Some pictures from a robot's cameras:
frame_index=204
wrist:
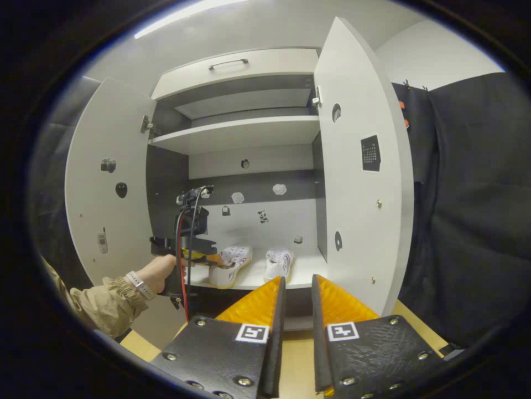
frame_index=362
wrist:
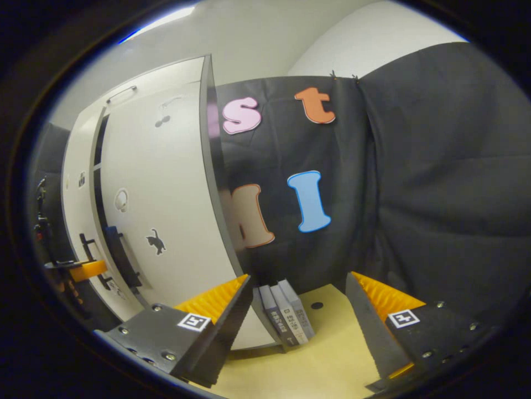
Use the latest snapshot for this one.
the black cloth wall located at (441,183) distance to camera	44.5 centimetres
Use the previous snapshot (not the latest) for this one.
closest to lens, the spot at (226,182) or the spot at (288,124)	the spot at (288,124)
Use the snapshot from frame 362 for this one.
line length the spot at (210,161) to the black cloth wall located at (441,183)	80.7 centimetres
